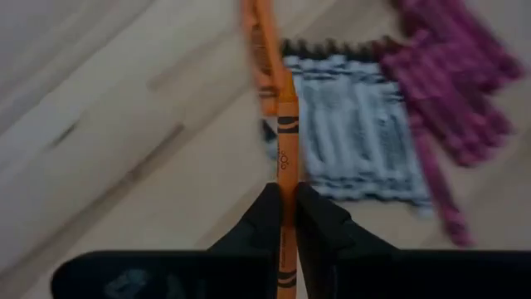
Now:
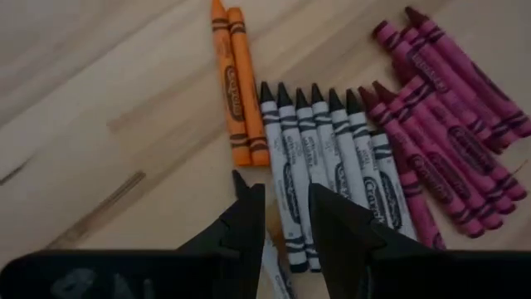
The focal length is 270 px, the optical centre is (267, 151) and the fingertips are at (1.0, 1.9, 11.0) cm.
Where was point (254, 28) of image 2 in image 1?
out of view
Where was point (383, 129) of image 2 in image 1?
[393, 77]
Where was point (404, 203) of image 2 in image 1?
[409, 141]
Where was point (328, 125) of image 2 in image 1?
[345, 76]
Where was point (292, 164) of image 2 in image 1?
[313, 110]
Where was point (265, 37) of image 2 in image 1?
out of view
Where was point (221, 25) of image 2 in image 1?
out of view
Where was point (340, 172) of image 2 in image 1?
[355, 116]
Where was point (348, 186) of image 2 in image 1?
[362, 128]
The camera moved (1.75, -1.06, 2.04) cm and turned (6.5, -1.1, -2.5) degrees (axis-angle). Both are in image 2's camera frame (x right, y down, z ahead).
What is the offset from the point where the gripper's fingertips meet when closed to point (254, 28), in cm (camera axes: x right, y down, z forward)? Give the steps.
Same point in image 1: out of view, so can't triangulate
Depth by eye ≈ 14.6 cm
Right of the camera = (x − centre x) × depth / focal length = (254 − 267) × 14.6 / 270 = -0.7 cm
Down from the camera = (y − centre y) × depth / focal length = (28 − 151) × 14.6 / 270 = -6.7 cm
Offset = (right, down, depth) − fingertips = (-0.7, -6.7, 14.6) − (1.0, 1.9, 11.0) = (-1.7, -8.6, 3.6) cm
Would closing now pinch that exact spot? no
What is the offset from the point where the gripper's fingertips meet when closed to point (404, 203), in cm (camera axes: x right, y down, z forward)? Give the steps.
Same point in image 1: (409, 141)
Lens distortion: small
Corrected for the turn = (409, 141) rotated by (-6.5, 1.1, 2.5) degrees = (416, 178)
Parallax in y = 178 − 203 = -25 px
Pixels from centre = 178 − 151 = 27 px
Depth = (focal length × move down − pixels from centre × move ahead) / parallax = (270 × (-1.06) − 27 × 2.04) / (-25) = (-286.2 − 55.08) / (-25) = -341.28 / (-25) = 13.7 cm
Right of the camera = (x − centre x) × depth / focal length = (404 − 267) × 13.7 / 270 = 7.0 cm
Down from the camera = (y − centre y) × depth / focal length = (203 − 151) × 13.7 / 270 = 2.6 cm
Offset = (right, down, depth) − fingertips = (7.0, 2.6, 13.7) − (1.0, 1.9, 11.0) = (6.0, 0.7, 2.7) cm
Would closing now pinch that exact spot? no
